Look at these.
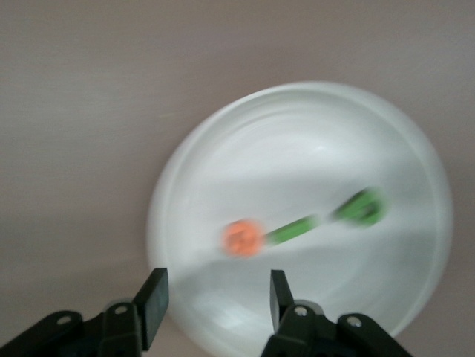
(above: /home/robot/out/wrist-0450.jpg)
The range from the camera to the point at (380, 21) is 206 millimeters.
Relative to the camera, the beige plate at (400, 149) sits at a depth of 196 millimeters.
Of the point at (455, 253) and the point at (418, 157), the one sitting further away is the point at (455, 253).
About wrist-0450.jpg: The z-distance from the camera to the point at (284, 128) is 202 millimeters.
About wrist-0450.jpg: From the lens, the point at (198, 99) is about 206 millimeters away.
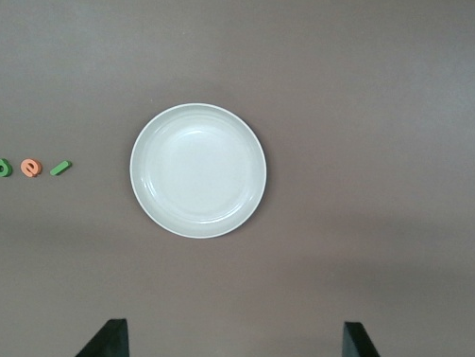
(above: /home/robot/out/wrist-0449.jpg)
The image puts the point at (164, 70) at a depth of 545 millimeters.
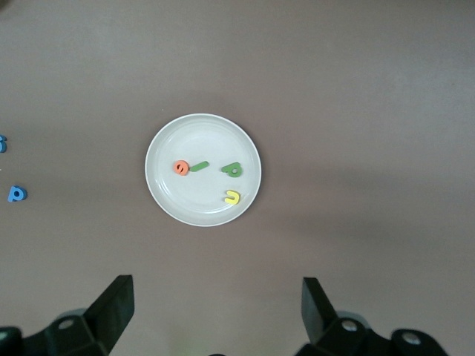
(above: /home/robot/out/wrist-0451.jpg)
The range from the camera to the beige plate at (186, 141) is 497 millimeters.
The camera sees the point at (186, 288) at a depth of 578 millimeters.
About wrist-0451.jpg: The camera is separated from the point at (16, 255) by 574 millimeters.
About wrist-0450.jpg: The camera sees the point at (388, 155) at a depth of 201 millimeters.
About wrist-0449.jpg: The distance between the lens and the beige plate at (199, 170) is 560 millimeters.
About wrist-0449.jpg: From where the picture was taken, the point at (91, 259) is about 599 millimeters away.
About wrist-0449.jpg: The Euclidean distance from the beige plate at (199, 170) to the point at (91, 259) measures 233 millimeters.
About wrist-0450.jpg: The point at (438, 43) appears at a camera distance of 209 millimeters.
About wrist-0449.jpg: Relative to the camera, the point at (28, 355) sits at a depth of 632 millimeters.
